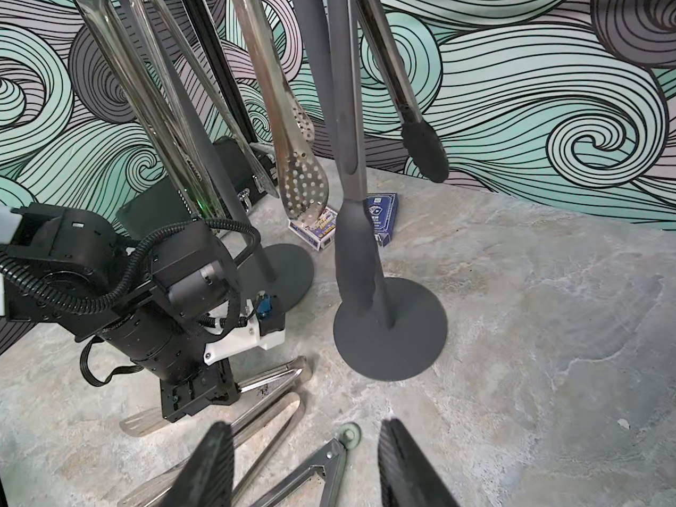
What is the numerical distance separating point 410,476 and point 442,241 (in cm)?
50.8

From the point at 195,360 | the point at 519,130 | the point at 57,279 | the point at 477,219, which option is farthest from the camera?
the point at 477,219

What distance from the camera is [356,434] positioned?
0.400 m

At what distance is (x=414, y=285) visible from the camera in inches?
20.34

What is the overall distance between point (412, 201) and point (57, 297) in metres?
0.525

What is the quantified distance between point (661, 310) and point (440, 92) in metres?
0.370

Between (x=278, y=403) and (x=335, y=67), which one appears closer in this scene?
(x=335, y=67)

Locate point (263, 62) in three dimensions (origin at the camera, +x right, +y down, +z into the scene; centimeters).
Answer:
(-4.9, -11.5, 22.2)

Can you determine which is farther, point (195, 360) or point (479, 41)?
point (479, 41)

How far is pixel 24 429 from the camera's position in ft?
1.591

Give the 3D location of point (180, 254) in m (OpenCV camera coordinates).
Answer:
(-0.135, 0.000, 0.291)

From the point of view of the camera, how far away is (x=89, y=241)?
26.1cm

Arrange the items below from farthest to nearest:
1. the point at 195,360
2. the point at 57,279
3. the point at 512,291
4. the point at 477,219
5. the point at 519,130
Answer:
the point at 477,219 → the point at 519,130 → the point at 512,291 → the point at 195,360 → the point at 57,279

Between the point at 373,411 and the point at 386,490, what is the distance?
33.7cm

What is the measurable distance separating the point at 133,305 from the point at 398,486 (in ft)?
0.903

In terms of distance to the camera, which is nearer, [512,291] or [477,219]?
[512,291]

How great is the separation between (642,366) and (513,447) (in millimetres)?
157

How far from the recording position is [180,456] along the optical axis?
16.40 inches

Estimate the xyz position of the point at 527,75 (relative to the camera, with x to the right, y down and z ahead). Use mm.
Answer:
(240, -214, 481)

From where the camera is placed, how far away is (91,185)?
68.1cm

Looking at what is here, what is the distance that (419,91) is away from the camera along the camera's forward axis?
58.3 cm

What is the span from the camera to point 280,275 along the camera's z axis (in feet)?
1.874

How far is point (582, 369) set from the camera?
1.344 feet
